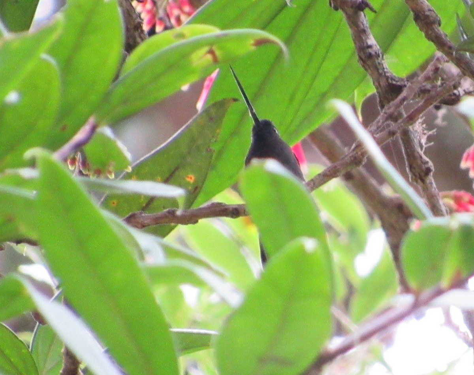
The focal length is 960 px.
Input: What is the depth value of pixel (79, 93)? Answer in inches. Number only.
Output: 15.2
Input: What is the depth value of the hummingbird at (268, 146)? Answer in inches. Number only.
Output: 19.1
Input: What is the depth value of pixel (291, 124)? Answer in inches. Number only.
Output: 23.2
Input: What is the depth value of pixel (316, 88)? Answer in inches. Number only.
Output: 23.2
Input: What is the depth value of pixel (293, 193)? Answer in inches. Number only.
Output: 13.3
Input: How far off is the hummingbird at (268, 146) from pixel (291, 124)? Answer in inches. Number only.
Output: 4.2
